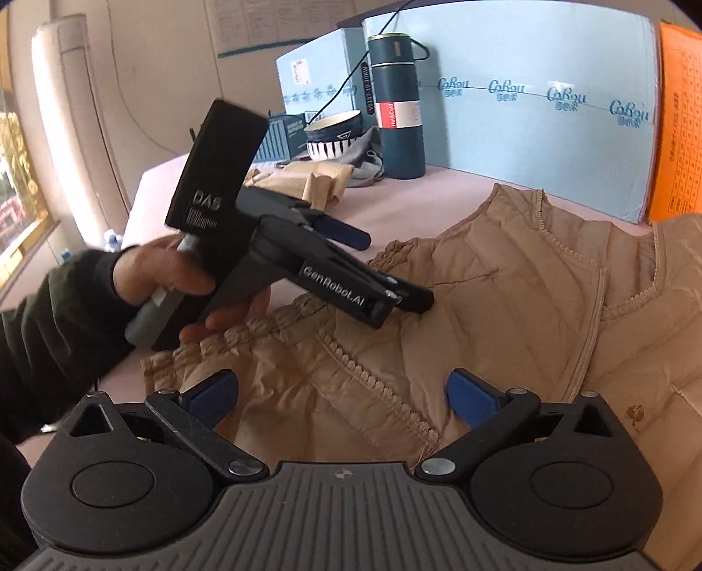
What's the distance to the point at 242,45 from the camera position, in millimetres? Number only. 1794
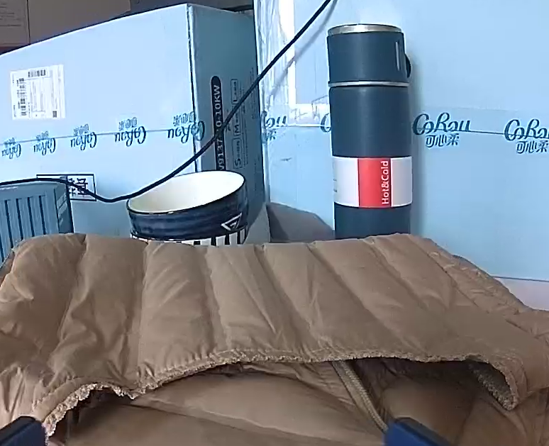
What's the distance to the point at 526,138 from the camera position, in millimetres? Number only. 461
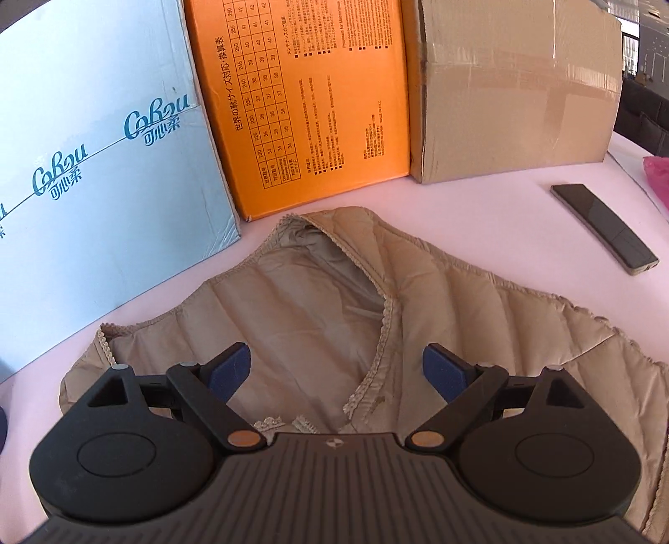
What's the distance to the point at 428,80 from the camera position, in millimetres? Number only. 255
